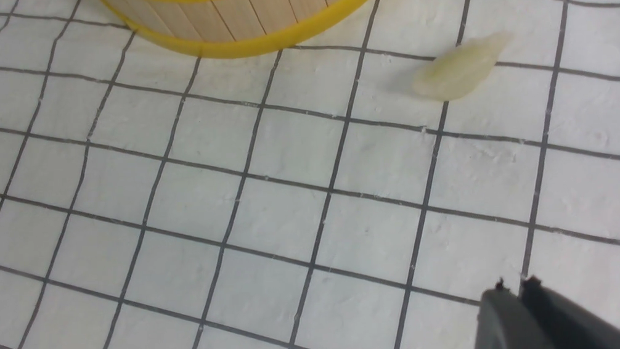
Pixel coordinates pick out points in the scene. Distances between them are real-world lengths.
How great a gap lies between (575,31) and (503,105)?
5.3 centimetres

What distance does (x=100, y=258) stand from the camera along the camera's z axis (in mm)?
313

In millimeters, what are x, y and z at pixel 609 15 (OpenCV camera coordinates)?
(152, -81, 296)

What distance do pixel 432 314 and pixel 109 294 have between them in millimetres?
174

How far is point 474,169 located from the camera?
0.934ft

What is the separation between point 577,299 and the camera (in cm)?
25.6

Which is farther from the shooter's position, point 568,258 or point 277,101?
point 277,101

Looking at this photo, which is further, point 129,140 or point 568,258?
point 129,140

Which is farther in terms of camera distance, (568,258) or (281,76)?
(281,76)

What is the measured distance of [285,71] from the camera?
325mm

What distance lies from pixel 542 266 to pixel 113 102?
0.844 feet

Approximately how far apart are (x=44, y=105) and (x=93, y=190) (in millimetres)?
73

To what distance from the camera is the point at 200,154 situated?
0.320 m

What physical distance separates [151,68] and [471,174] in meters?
0.200

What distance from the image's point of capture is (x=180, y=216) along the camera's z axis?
1.018 feet

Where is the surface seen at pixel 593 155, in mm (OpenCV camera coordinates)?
(135, -9, 275)

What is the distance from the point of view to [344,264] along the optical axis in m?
0.283

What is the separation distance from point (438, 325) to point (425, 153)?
0.086 metres

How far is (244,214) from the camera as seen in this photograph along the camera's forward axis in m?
0.303

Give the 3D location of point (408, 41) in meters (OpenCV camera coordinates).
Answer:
(0.054, -0.074, 0.315)

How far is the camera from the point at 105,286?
30.7cm
